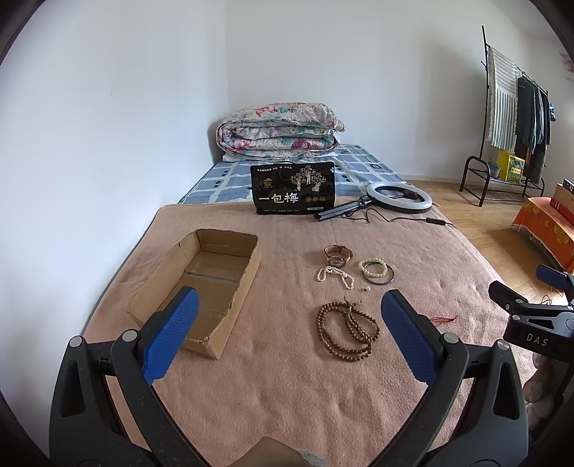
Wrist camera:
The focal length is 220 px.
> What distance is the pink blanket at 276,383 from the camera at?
approx. 25.5 centimeters
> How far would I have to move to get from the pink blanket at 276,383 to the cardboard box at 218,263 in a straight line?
approx. 28.8 centimeters
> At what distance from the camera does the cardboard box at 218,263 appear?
approx. 46.7 centimeters
